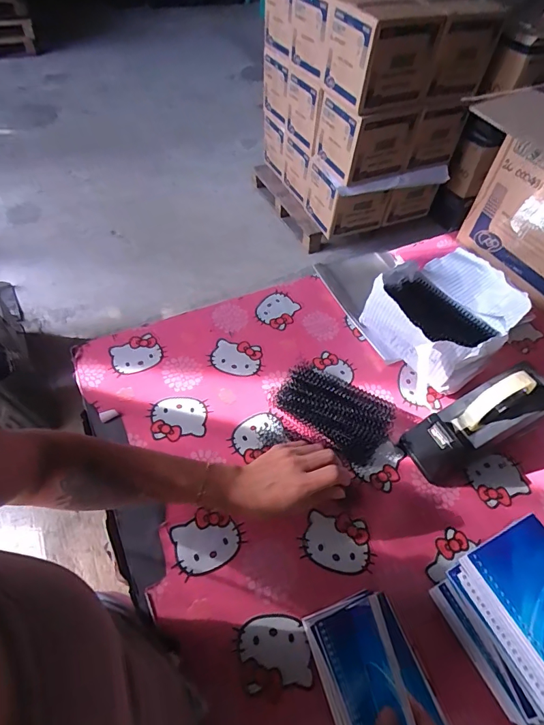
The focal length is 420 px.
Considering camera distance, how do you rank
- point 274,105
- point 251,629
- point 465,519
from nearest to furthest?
point 251,629
point 465,519
point 274,105

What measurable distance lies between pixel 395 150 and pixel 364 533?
78.32 inches

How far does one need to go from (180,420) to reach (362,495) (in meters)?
0.278

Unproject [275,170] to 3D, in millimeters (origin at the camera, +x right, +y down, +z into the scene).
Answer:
(23, -1182, 2574)

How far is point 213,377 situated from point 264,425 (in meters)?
0.121

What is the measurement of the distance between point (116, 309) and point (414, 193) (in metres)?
1.691

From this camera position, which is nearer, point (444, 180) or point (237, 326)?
point (237, 326)

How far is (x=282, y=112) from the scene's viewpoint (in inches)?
95.80

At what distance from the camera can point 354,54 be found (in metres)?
1.697

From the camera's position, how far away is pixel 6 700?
0.610 feet

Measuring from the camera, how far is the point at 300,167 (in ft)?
8.435

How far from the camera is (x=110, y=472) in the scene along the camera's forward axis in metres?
0.425

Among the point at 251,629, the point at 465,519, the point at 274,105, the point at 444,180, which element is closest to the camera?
the point at 251,629

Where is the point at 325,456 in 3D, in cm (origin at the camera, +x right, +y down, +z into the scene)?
(6.0, 10.6, 47.0)

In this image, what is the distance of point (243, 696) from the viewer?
43.0 cm

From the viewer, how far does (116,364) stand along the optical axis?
670 millimetres

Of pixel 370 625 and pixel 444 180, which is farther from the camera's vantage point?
pixel 444 180

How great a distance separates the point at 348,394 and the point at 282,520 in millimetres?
200

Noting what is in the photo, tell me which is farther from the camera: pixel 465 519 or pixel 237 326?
pixel 237 326

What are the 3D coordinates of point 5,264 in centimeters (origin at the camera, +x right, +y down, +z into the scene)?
(-135.8, -50.3, 213.2)

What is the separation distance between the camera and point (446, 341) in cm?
57.5

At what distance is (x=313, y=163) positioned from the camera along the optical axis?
2.207 metres

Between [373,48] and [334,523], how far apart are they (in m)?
1.822
